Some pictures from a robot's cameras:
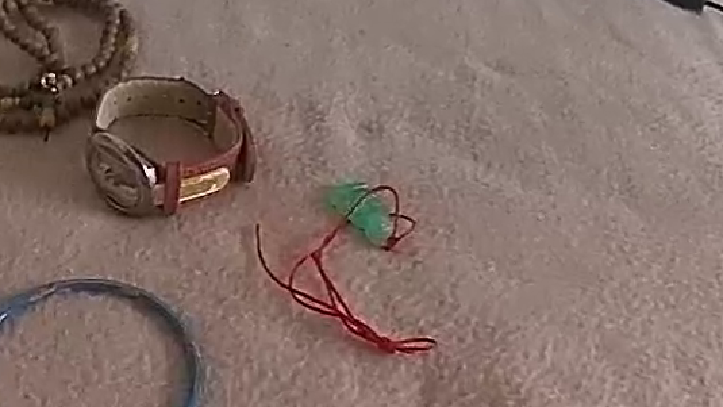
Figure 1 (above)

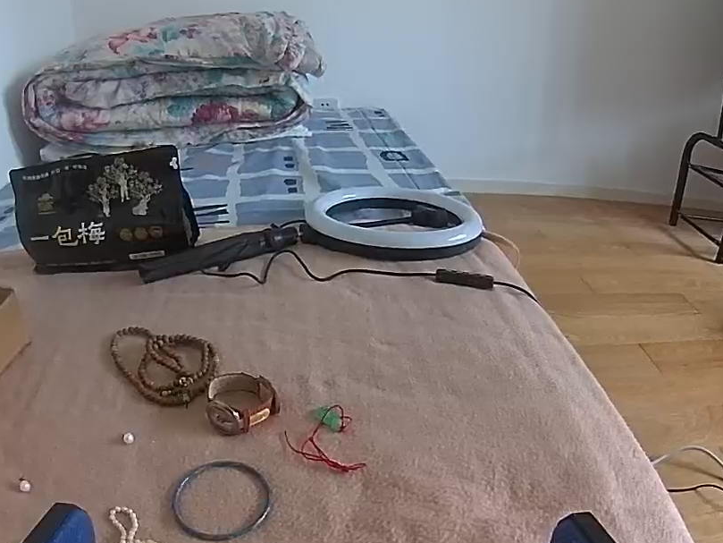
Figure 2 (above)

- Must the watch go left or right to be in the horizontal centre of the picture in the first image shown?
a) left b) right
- b
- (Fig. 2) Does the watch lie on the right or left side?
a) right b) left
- b
